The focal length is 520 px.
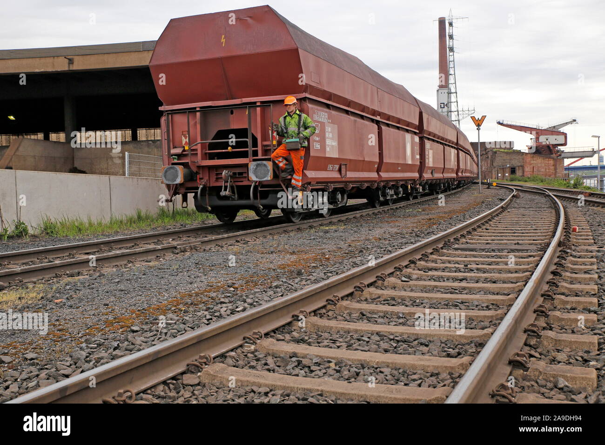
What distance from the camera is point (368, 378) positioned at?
109 inches

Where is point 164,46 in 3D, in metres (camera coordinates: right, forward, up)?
(-2.79, 10.45, 3.56)

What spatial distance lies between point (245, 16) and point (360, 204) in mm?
9265

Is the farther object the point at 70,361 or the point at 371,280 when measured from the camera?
the point at 371,280

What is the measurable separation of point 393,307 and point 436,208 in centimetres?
1208

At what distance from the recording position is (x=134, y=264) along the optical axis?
21.8 ft

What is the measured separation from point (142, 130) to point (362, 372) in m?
39.6

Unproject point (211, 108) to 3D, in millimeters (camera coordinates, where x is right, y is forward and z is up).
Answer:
(-1828, 10359, 2286)

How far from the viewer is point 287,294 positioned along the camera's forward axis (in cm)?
454

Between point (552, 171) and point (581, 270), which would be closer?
point (581, 270)

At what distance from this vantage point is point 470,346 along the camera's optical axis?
3227 millimetres

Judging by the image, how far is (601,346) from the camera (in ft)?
10.6

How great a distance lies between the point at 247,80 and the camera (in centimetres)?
1009

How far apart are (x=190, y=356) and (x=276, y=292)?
1763 millimetres

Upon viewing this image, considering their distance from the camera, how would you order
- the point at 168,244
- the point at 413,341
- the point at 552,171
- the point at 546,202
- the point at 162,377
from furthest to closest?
the point at 552,171 > the point at 546,202 > the point at 168,244 > the point at 413,341 > the point at 162,377

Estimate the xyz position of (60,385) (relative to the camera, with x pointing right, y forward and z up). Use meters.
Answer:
(-1.12, 2.38, -0.75)

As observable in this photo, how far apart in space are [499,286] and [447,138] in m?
20.4

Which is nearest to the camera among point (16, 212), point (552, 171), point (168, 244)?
point (168, 244)

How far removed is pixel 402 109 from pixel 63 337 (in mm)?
14321

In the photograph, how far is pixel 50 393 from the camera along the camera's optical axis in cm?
229

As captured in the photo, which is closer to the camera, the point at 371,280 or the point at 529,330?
the point at 529,330

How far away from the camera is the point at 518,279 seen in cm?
506

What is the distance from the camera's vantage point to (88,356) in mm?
3172
